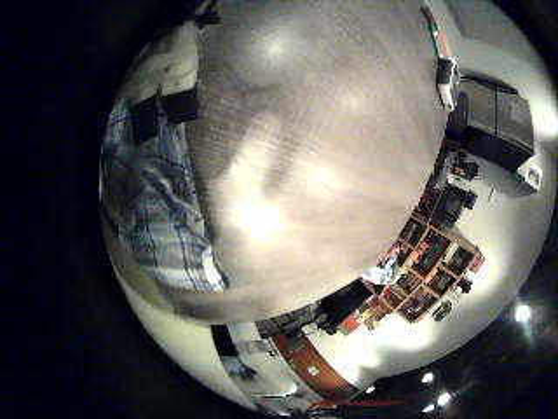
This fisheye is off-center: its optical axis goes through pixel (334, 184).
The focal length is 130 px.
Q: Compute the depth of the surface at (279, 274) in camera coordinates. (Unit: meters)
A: 0.172m.
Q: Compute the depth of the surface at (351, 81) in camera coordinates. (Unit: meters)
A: 0.122m.
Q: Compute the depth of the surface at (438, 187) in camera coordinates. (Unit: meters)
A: 1.691m.
